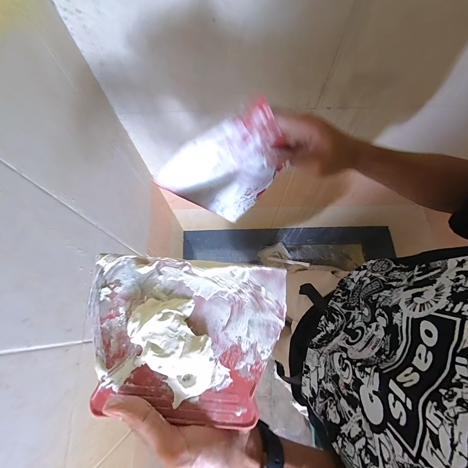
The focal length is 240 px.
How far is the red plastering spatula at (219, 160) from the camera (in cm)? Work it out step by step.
Edges: (173, 194), (266, 101)
Real size: about 16.1 cm
Size in pixels = sqrt((266 - 173)^2 + (194 - 101)^2) = 132 px
Distance from the camera = focal length * real size / size in pixels = 240 * 16.1 / 132 = 29.3 cm
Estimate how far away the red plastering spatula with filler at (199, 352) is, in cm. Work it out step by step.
Edges: (88, 312), (285, 312)
Real size: about 17.2 cm
Size in pixels = 285 - 88 = 197 px
Distance from the camera = focal length * real size / size in pixels = 240 * 17.2 / 197 = 21.0 cm
